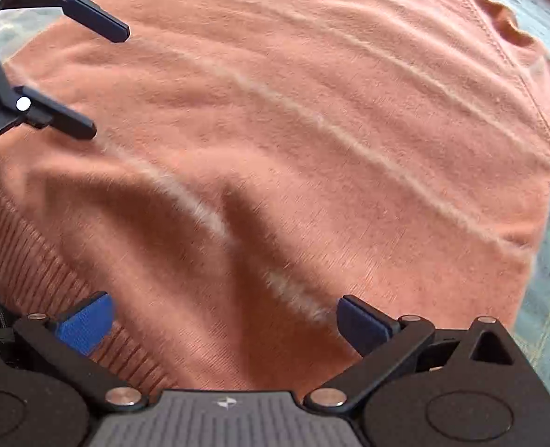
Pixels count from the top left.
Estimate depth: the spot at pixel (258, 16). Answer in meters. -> It's 0.253m away.
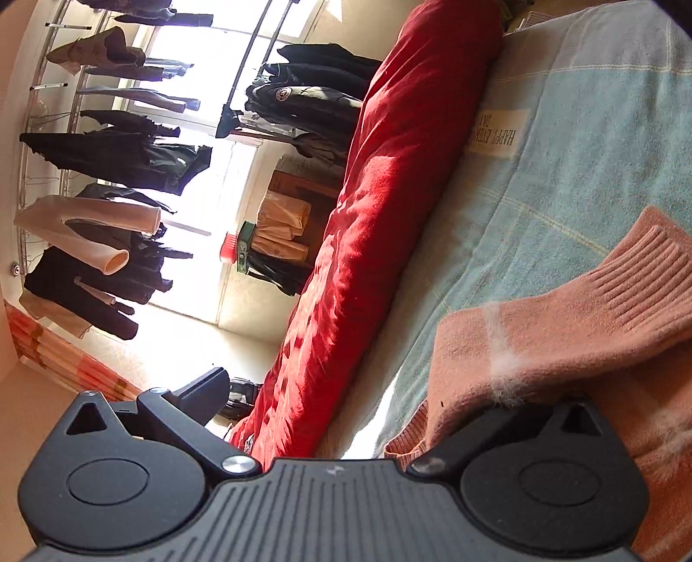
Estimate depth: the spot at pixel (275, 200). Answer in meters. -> It's 1.610m away.
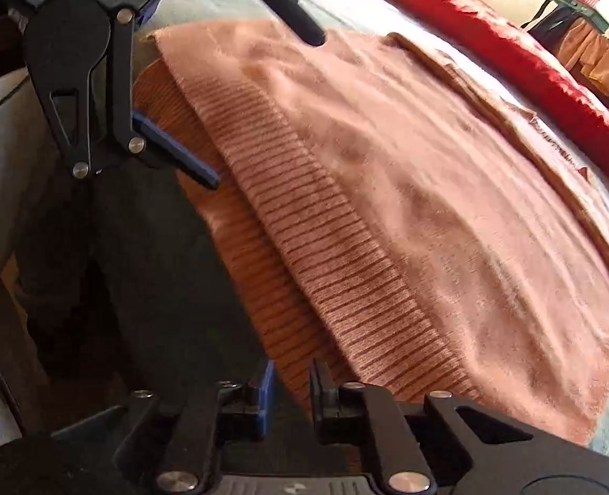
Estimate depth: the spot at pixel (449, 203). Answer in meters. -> It's 0.271m away.
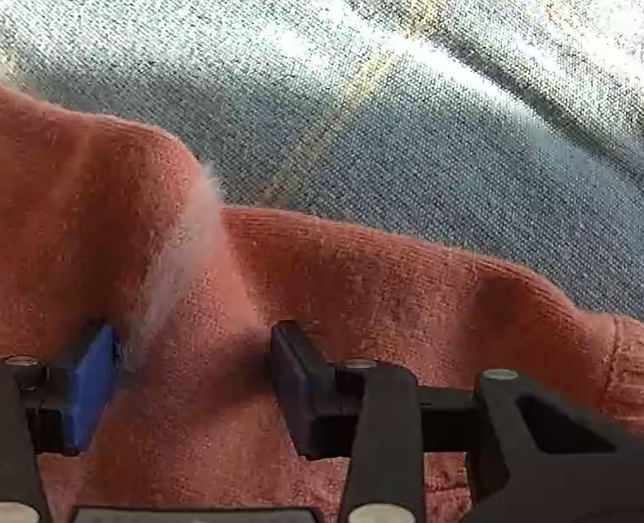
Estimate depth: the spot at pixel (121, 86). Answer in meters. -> It's 0.194m away.
